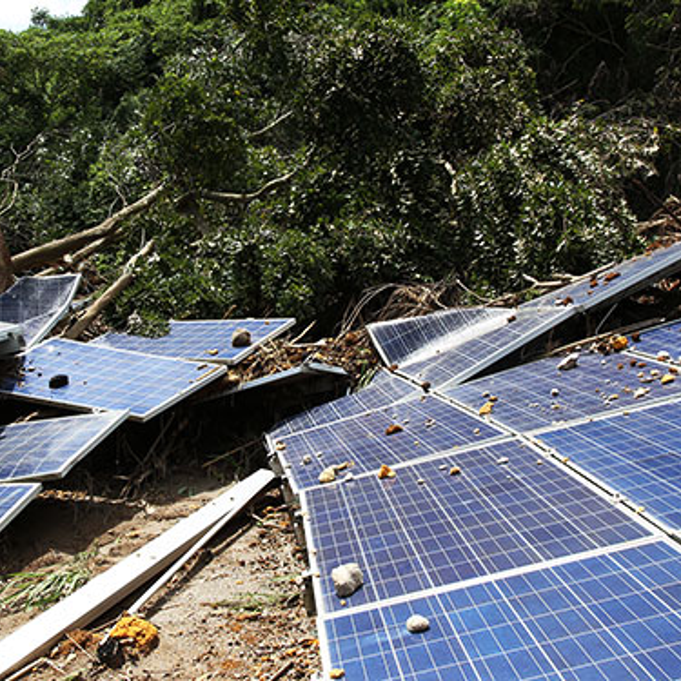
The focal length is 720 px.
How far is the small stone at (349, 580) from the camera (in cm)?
336.3
